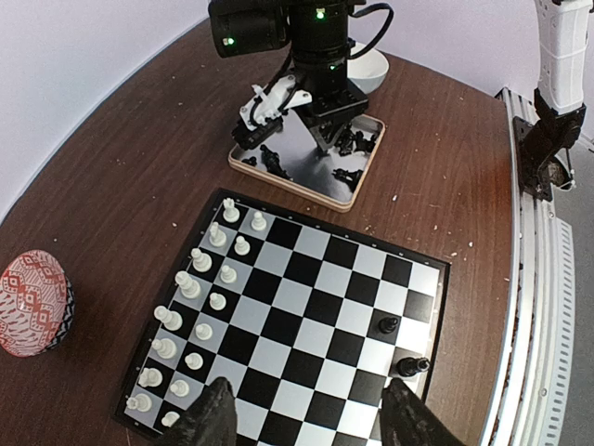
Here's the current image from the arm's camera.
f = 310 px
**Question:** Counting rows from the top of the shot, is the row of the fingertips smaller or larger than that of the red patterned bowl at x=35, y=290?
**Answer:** The row number is larger for the fingertips.

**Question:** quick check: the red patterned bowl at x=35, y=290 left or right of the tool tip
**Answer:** Left for the red patterned bowl at x=35, y=290.

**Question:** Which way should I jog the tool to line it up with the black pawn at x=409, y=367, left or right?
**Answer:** I'm going with right.

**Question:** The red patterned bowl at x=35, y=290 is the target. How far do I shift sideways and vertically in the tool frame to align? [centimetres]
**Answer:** Move 32.5 centimetres to the left and 8.9 centimetres down.

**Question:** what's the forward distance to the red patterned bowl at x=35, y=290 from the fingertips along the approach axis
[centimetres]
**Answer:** Around 15.4 centimetres to go.

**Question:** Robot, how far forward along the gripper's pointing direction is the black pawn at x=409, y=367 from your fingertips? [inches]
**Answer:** 4.9 inches in the pointing direction.

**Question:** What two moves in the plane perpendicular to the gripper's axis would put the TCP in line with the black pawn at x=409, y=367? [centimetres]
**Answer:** In the gripper frame, pointing the fingers straight at the black pawn at x=409, y=367 calls for a shift of 9.5 centimetres to the right and 13.5 centimetres down.

